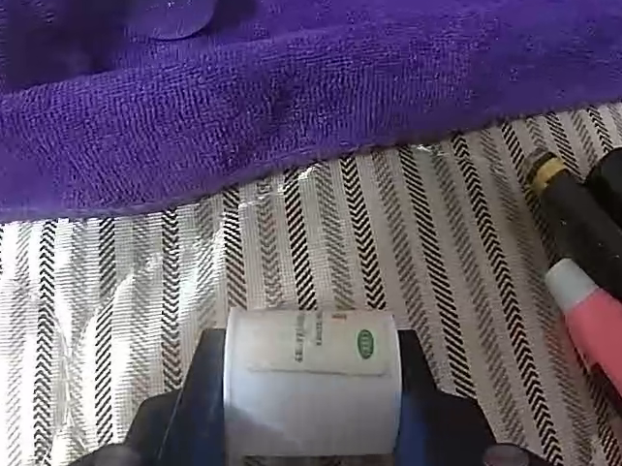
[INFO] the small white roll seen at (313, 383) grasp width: 3 centimetres
